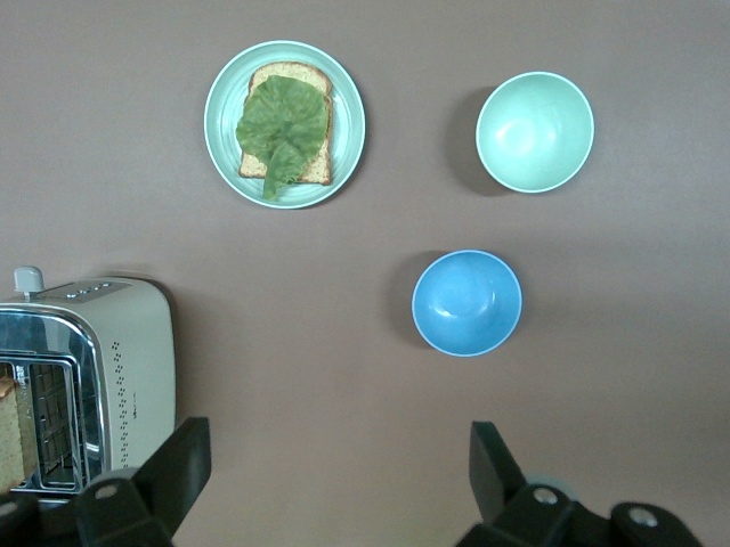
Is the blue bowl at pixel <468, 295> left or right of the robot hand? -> right
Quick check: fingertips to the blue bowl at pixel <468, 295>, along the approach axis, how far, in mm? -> about 422 mm
